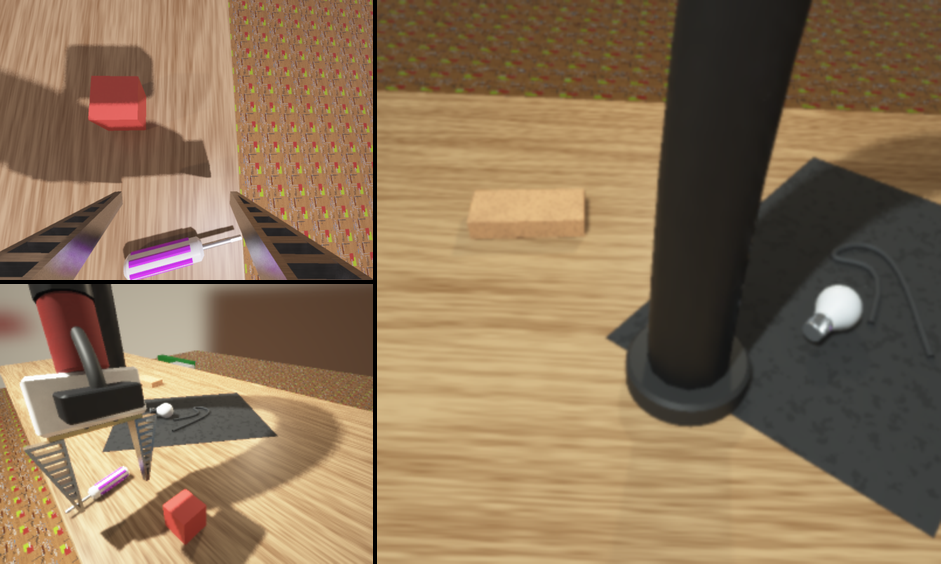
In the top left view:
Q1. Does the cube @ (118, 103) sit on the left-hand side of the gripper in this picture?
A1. yes

